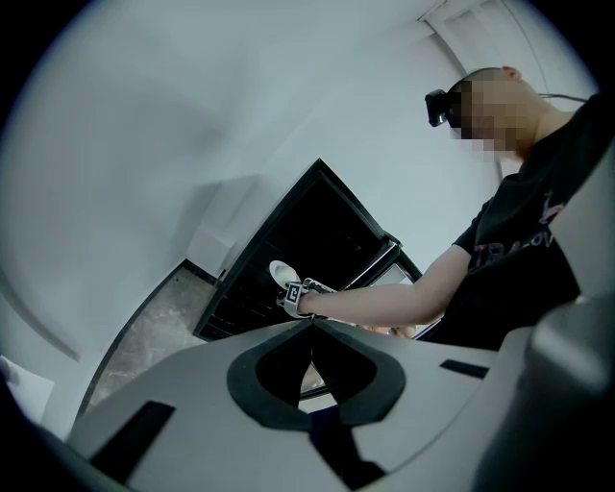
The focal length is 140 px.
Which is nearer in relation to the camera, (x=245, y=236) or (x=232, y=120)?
(x=232, y=120)

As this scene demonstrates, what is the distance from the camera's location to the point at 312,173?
336mm

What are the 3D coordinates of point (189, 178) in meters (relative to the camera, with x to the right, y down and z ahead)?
(-0.428, -0.245, 0.404)

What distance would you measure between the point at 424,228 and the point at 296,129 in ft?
3.999

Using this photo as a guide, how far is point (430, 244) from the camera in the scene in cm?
112.9

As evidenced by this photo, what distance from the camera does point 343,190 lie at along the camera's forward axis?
14.20 inches

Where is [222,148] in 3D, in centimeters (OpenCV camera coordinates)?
(-34.2, -38.6, 45.7)

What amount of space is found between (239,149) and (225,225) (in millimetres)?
435

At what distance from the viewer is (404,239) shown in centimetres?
106.8

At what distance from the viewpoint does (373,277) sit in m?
0.453

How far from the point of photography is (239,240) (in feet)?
2.810

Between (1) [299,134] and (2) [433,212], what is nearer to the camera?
(1) [299,134]

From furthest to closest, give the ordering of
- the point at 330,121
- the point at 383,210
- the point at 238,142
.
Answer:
the point at 383,210, the point at 330,121, the point at 238,142

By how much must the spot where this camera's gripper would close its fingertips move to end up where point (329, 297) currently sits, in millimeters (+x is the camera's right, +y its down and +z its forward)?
(37, 62, 206)

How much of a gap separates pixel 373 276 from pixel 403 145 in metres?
0.937

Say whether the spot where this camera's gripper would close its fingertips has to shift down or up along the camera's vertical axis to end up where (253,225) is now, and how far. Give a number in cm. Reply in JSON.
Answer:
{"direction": "up", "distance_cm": 18.0}

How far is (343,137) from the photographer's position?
71.4cm

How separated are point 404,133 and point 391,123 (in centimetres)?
11.4

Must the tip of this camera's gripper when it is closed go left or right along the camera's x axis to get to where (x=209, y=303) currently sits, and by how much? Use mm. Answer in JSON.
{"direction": "left", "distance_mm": 409}

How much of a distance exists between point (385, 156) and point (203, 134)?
96.9cm

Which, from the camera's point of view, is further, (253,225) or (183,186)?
(253,225)

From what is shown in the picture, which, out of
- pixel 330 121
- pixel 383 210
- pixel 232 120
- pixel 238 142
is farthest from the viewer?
pixel 383 210

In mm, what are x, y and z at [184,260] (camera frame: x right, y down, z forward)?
(-826, 97, 790)

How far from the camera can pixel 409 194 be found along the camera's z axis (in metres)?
0.909

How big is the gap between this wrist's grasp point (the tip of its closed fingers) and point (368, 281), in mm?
405

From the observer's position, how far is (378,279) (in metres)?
0.460

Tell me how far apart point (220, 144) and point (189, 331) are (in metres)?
0.919
